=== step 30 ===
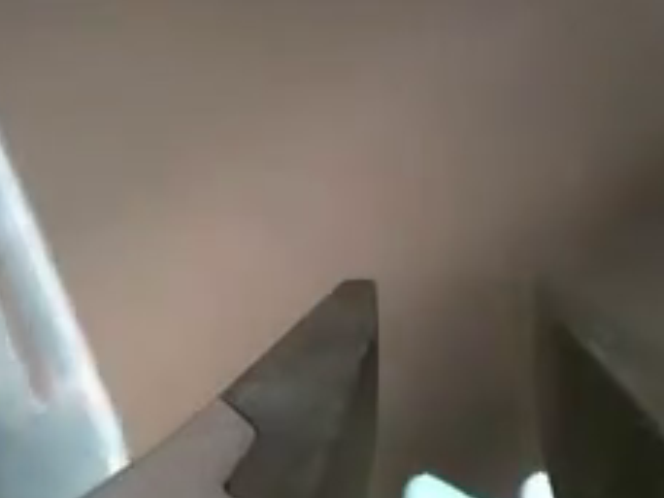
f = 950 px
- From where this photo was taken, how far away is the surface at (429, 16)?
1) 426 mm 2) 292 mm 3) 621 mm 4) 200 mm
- 1) 426 mm
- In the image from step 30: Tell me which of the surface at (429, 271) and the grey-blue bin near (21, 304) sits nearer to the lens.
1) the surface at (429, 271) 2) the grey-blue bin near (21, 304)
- 2) the grey-blue bin near (21, 304)
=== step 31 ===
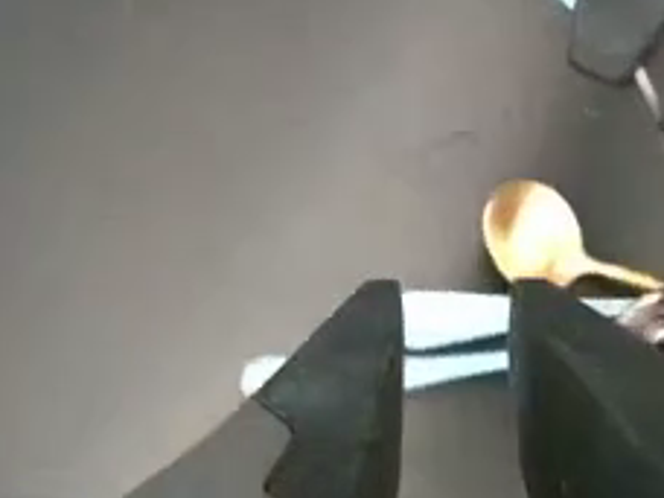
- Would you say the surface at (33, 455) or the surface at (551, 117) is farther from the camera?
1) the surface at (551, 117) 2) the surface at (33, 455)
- 1) the surface at (551, 117)
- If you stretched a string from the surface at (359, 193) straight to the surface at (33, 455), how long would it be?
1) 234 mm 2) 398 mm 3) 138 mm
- 3) 138 mm
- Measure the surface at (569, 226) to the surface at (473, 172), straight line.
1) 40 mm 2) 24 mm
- 1) 40 mm
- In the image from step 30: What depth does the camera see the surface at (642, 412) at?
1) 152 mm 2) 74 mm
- 2) 74 mm
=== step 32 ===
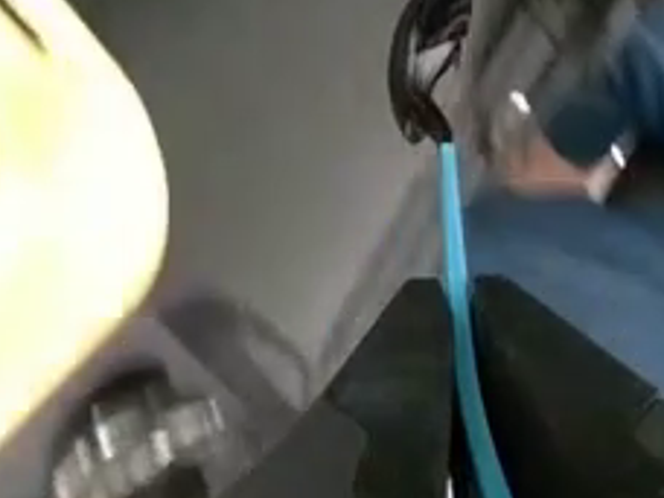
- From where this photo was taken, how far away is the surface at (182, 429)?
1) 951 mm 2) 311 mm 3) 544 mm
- 2) 311 mm
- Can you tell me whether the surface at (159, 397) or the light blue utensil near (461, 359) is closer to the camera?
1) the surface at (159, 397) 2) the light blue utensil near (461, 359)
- 2) the light blue utensil near (461, 359)
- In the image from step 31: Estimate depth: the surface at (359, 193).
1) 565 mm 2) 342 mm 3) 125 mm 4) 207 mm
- 2) 342 mm
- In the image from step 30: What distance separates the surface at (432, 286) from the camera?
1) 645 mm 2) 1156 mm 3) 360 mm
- 3) 360 mm
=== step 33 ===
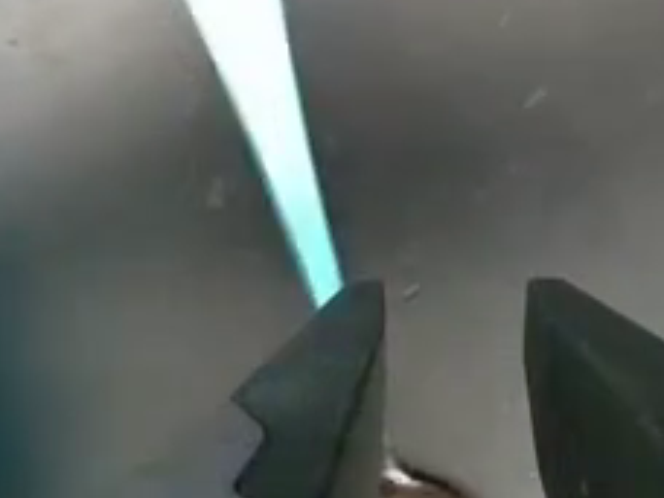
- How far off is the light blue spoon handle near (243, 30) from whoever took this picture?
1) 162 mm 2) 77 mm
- 1) 162 mm
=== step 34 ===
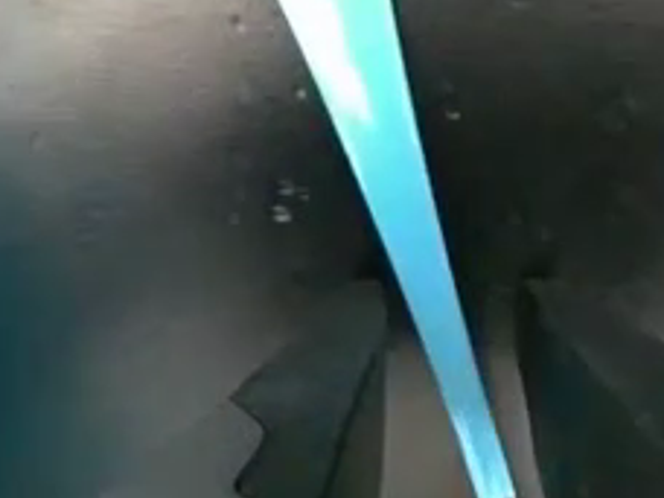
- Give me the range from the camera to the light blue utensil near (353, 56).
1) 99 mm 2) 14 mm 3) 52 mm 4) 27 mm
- 1) 99 mm
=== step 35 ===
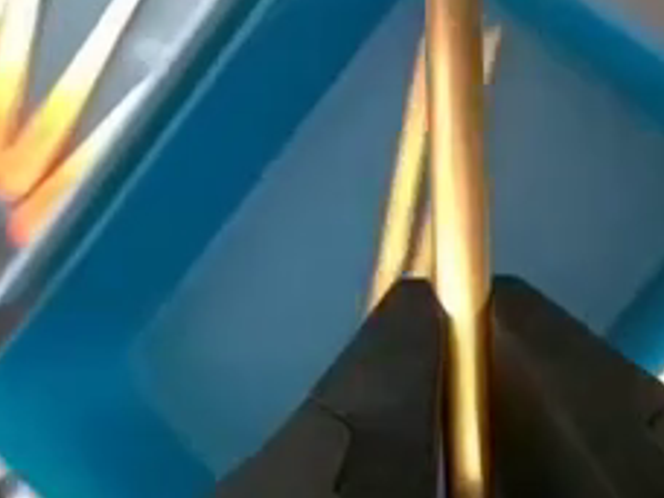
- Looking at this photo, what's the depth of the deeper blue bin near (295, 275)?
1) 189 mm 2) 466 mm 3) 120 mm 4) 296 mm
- 4) 296 mm
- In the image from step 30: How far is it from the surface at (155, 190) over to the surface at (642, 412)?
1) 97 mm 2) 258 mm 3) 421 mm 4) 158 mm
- 2) 258 mm
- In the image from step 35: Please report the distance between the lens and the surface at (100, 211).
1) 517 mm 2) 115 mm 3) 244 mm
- 3) 244 mm
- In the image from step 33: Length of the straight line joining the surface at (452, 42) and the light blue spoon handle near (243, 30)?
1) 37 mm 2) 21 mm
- 1) 37 mm
